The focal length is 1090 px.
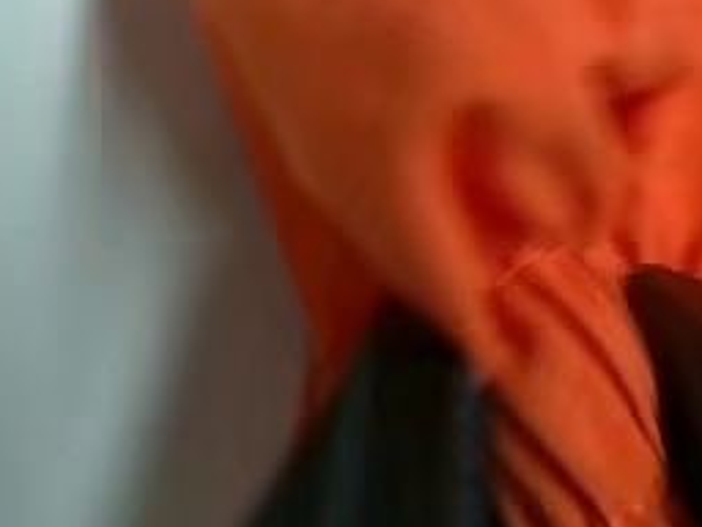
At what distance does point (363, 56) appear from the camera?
74 mm

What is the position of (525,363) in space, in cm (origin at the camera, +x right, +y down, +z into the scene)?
(1.2, 0.7, 7.3)

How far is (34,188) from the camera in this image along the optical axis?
9.7cm

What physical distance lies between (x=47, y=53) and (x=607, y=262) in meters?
0.05

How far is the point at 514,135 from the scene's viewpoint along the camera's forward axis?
0.247ft

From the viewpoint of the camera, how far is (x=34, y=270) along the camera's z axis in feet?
0.32

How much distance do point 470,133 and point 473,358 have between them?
0.01 meters

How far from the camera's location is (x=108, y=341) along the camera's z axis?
0.332ft

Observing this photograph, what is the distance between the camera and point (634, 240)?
0.10 m

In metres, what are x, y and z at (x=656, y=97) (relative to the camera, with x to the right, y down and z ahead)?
(0.030, -0.017, 0.105)

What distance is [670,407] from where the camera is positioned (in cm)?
7.2

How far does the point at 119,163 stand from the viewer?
100 mm

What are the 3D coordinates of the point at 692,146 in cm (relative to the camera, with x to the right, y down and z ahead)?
(3.5, -1.2, 10.9)

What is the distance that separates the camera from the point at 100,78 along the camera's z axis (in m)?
0.10

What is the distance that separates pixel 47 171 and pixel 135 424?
0.081 feet
